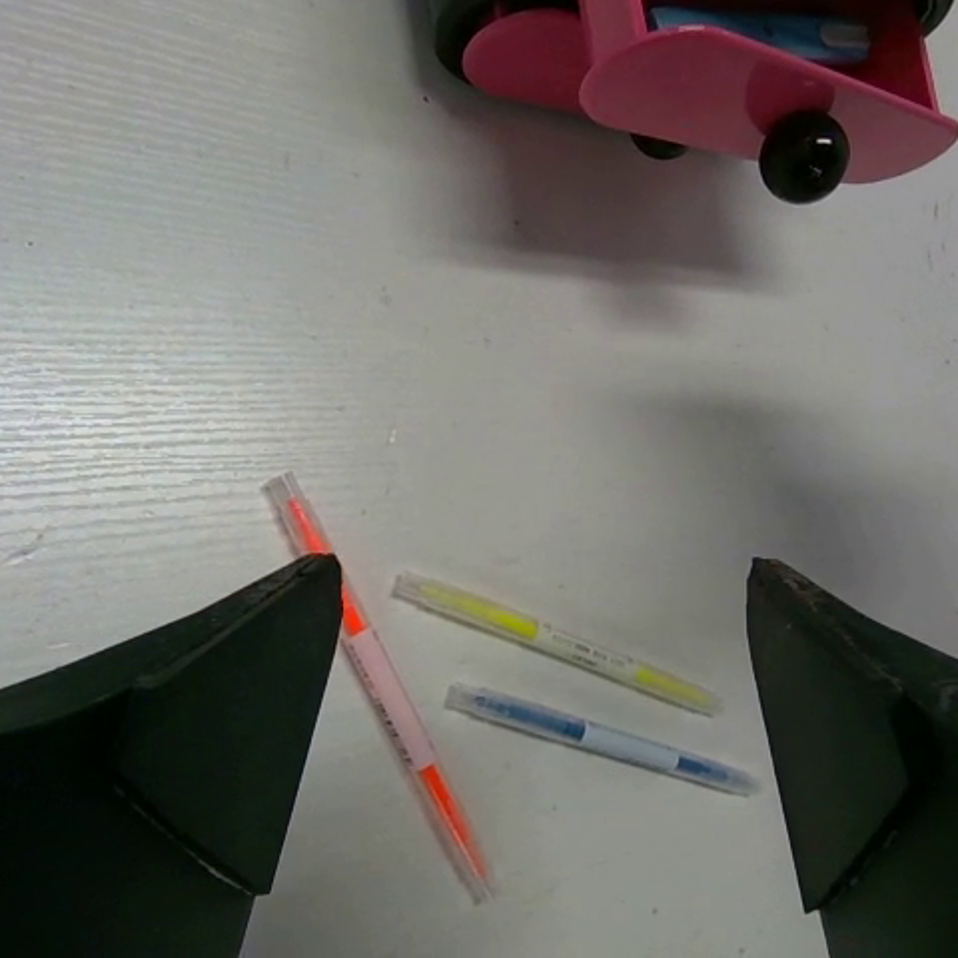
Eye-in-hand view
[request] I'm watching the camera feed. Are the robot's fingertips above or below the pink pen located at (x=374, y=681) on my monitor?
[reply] above
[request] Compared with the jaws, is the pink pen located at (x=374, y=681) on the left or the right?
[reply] left
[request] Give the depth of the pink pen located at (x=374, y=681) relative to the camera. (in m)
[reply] approximately 0.246 meters
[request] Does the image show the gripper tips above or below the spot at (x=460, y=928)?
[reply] above
